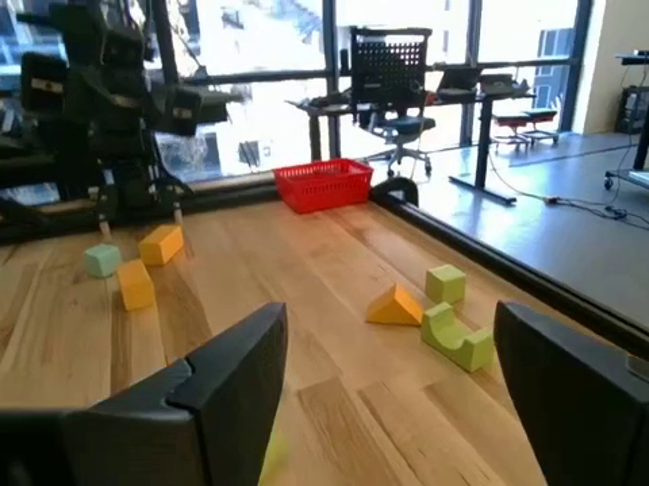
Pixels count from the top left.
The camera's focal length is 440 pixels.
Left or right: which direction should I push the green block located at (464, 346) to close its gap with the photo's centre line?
left

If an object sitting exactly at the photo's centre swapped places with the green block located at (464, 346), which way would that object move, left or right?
right

